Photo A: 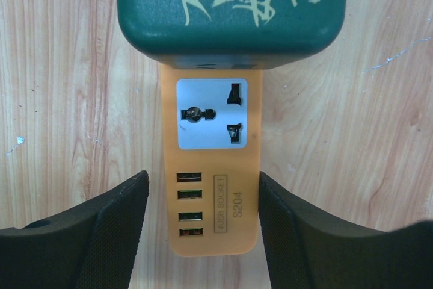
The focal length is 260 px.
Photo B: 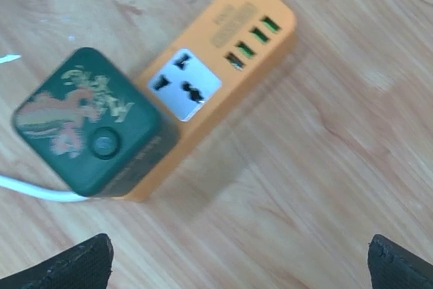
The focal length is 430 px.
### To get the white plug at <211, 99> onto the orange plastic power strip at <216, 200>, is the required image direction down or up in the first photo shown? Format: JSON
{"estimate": "down"}

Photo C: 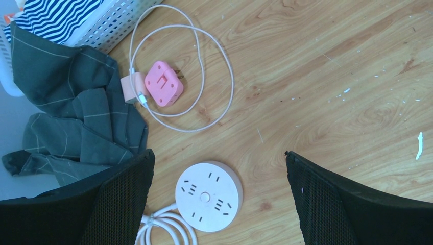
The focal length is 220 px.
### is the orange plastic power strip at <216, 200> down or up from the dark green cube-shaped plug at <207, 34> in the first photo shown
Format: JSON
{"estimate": "down"}

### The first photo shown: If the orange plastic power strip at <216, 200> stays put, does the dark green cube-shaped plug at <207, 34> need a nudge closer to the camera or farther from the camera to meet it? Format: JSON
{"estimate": "farther"}

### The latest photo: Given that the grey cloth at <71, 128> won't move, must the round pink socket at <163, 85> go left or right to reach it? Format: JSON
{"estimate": "left"}

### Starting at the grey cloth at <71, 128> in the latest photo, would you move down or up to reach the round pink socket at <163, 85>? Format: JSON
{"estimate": "up"}

